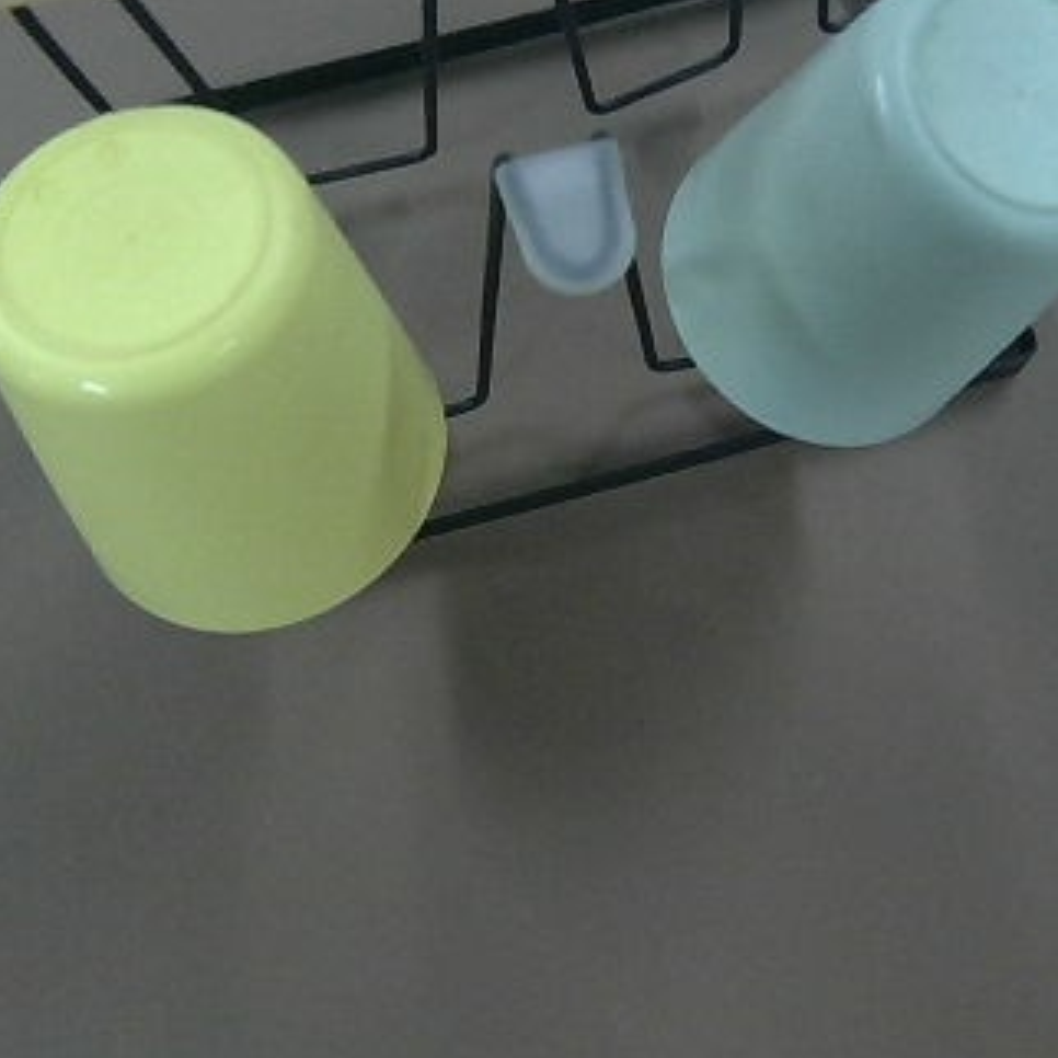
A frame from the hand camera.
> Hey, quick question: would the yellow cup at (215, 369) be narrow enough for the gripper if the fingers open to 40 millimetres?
No.
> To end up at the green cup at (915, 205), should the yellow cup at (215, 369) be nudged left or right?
Right.
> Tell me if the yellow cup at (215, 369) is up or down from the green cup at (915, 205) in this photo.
Down.
